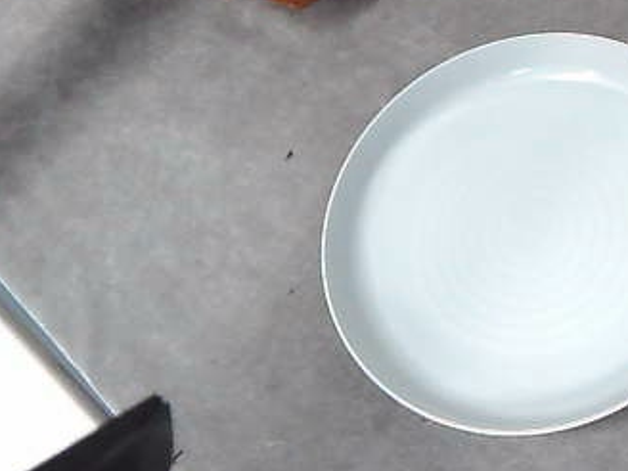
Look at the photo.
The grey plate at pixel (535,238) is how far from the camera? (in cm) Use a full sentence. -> The scene depth at the grey plate at pixel (535,238) is 37.0 centimetres.
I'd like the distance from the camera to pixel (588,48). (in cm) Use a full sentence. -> From the lens, pixel (588,48) is about 37.9 centimetres away.
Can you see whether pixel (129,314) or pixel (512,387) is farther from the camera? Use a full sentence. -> Between pixel (129,314) and pixel (512,387), the one lying at greater depth is pixel (129,314).
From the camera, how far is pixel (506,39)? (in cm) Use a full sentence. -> The scene depth at pixel (506,39) is 42.2 centimetres.
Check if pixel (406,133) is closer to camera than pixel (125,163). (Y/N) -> Y
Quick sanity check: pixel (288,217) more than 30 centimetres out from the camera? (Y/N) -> Y
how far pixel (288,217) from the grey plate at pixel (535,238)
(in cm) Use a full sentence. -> distance from pixel (288,217) to the grey plate at pixel (535,238) is roughly 13.2 centimetres
